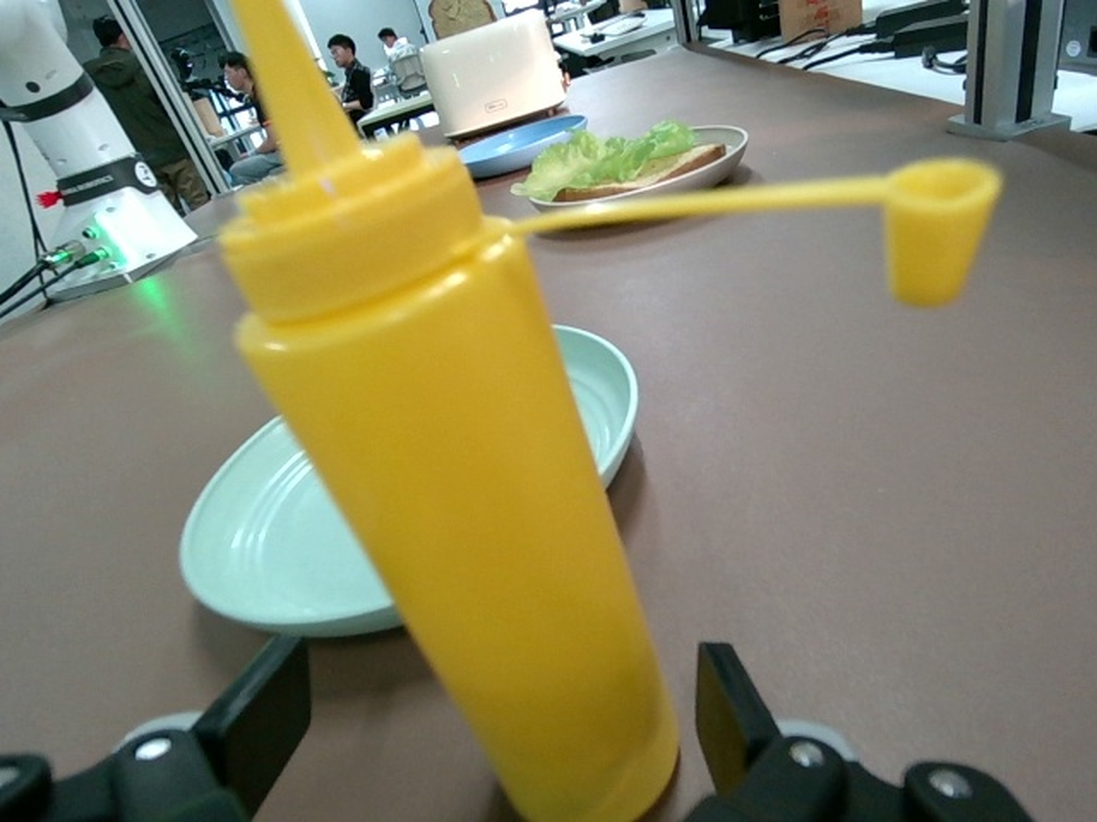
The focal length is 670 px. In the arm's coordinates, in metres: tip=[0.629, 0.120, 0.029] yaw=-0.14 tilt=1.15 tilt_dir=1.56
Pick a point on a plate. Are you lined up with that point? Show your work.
Plate: at (271, 557)
Where the gripper would land if lowered straight down: (546, 728)
Gap right in the picture ≈ -0.112 m
Gap up in the picture ≈ 0.088 m
Picture right, in the arm's axes = (cos(yaw), sin(yaw)) = (cos(-0.14), sin(-0.14)) = (0.990, -0.140)
Picture up, in the arm's axes = (-sin(yaw), cos(yaw)) = (0.140, 0.990)
Move = gap right * picture right + gap up * picture up = -0.112 * (0.990, -0.140) + 0.088 * (0.140, 0.990) = (-0.099, 0.103) m
Target = tip + move = (0.629, 0.120) + (-0.099, 0.103) = (0.530, 0.223) m
Length of the move = sqrt((-0.099)^2 + 0.103^2) = 0.143 m
Lined up (within 0.02 m)? 0.143 >= 0.02, so no
